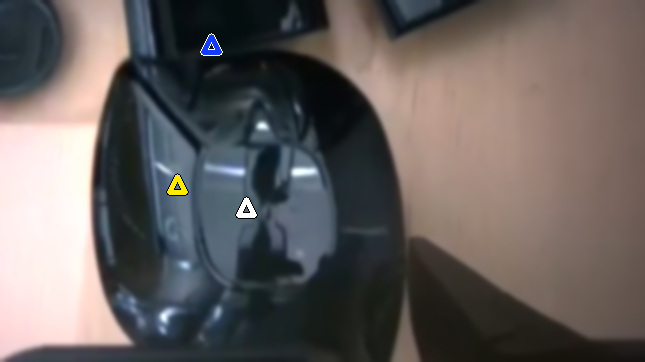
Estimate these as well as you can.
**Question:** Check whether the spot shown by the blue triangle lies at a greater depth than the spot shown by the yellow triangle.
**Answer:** Yep.

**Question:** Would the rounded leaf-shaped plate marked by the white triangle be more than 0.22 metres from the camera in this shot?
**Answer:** Nope.

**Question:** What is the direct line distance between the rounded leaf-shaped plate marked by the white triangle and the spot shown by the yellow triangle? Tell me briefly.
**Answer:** Somewhere around 0.019 metres.

